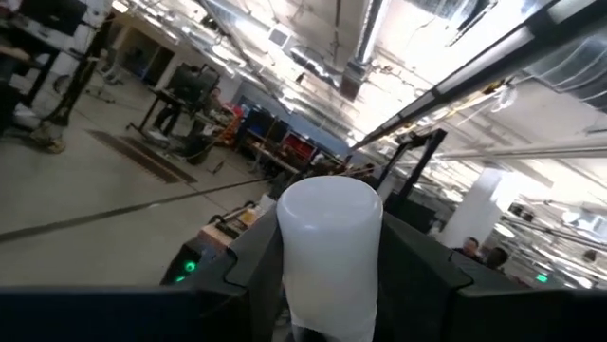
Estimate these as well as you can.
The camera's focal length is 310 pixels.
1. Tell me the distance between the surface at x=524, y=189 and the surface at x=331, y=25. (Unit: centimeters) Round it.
350cm
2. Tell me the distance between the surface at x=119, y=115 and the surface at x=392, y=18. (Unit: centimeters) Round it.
470cm
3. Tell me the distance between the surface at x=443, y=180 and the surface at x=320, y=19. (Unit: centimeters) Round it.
319cm
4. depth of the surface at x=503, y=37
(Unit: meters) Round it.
1.59m
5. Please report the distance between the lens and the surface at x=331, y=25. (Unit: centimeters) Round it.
376cm
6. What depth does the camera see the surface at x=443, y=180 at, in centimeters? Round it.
507cm
